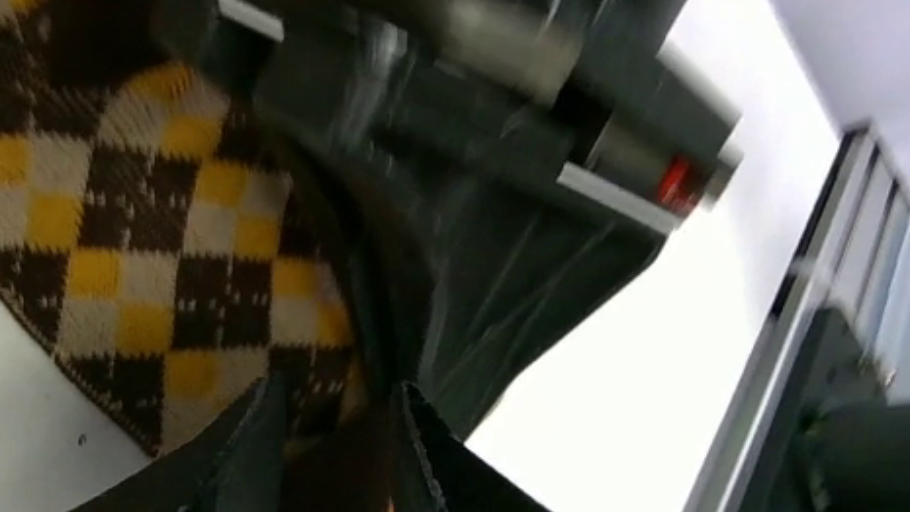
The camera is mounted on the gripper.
The remaining forward travel before the fingers are even with the fabric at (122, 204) is 4.7 cm.
The left-right offset of the fabric with respect to the end effector is 5.0 cm to the left.
